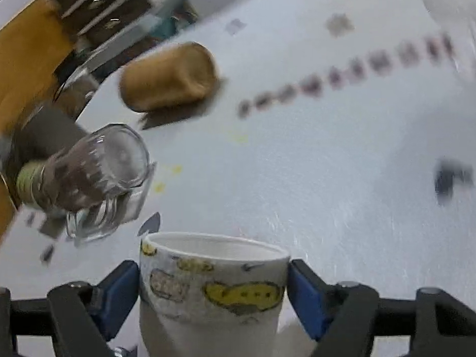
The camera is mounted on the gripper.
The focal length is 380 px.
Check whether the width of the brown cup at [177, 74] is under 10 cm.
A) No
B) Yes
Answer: B
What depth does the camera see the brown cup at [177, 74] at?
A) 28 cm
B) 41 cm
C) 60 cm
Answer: B
